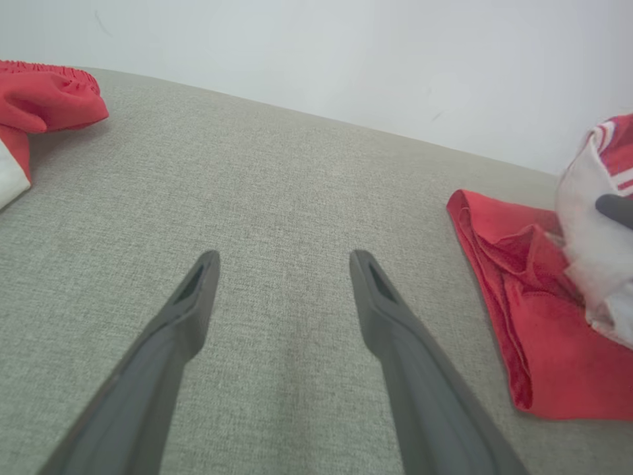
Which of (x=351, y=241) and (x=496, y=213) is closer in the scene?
(x=351, y=241)

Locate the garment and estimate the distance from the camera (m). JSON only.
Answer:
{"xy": [517, 330], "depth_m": 0.186}

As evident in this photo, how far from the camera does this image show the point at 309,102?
564mm

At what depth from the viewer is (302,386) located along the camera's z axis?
0.144 metres

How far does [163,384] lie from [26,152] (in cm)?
20.4

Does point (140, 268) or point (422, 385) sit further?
point (140, 268)

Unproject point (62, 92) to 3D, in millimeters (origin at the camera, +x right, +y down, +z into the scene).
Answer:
(-174, -101, 199)

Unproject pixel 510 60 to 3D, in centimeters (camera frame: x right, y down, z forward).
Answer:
(31.0, -28.5, 54.5)

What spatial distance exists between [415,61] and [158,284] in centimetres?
54.6

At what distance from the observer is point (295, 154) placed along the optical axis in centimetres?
28.9

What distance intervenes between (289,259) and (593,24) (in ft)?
2.122

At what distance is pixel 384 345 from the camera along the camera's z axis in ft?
0.270

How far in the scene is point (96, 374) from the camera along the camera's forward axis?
0.401 ft

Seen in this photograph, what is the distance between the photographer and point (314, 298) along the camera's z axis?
0.581 feet

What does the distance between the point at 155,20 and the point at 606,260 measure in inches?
24.14

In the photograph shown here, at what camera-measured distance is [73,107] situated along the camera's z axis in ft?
0.646

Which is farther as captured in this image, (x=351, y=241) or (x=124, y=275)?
(x=351, y=241)

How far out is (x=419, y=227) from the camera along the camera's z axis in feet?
0.821
